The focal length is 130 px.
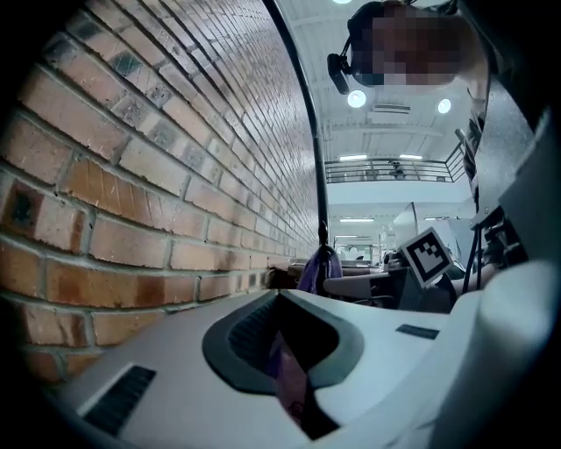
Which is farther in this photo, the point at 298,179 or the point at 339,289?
the point at 298,179

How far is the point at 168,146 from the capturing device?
16.7cm

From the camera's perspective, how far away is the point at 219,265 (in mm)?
286

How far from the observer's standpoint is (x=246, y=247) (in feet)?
1.286

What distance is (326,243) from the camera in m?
0.248

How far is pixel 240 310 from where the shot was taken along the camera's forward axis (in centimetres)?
7.3

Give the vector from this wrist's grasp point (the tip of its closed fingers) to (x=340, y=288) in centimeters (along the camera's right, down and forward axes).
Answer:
(8.2, 4.7, 7.3)

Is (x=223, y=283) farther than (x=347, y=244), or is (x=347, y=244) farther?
(x=347, y=244)

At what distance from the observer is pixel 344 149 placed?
5212mm

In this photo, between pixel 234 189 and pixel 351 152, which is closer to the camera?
pixel 234 189

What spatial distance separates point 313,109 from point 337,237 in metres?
5.332

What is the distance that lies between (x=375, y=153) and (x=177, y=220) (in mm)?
7543

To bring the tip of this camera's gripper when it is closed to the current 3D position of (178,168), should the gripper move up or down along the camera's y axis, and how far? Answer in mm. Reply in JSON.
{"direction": "up", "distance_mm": 152}

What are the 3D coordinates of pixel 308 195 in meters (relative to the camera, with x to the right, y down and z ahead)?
(0.351, -0.374, 1.678)

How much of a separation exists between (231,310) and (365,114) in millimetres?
6313

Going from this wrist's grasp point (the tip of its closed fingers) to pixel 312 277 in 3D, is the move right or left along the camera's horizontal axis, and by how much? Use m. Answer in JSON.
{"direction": "right", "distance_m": 0.051}

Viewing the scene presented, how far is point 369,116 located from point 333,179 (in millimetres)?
3120

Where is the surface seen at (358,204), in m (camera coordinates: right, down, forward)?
(2.204, -0.555, 3.513)

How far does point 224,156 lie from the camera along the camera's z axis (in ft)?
0.985

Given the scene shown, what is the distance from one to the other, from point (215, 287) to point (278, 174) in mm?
571

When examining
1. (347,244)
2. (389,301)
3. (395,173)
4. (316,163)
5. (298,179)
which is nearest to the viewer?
(389,301)

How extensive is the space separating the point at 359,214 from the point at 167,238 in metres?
4.936

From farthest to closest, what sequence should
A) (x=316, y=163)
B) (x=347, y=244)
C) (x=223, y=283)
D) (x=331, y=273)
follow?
(x=347, y=244)
(x=316, y=163)
(x=223, y=283)
(x=331, y=273)

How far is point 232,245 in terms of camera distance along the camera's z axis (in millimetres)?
333

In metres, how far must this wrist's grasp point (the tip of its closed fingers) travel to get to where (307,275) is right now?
0.151

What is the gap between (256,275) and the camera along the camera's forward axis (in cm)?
43.9

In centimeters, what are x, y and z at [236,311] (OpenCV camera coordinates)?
(-2.9, 5.5, 7.2)
